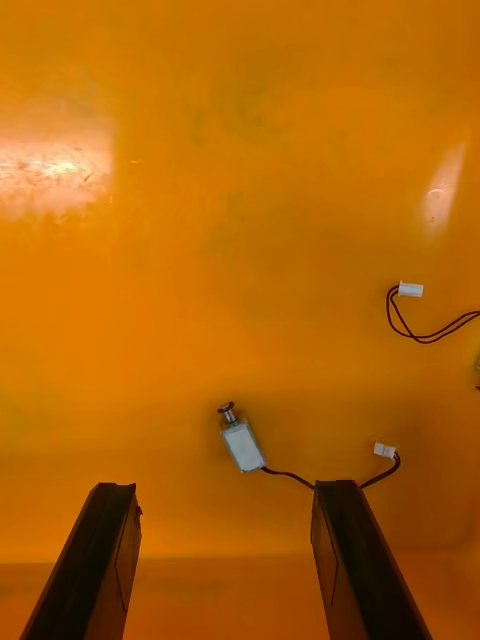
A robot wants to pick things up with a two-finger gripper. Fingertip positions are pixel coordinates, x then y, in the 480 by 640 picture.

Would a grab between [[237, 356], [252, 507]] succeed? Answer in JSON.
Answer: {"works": true}

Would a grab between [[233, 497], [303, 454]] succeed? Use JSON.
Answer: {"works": false, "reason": "misses"}

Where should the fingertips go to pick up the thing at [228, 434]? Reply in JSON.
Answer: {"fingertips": [[191, 389], [285, 481]]}

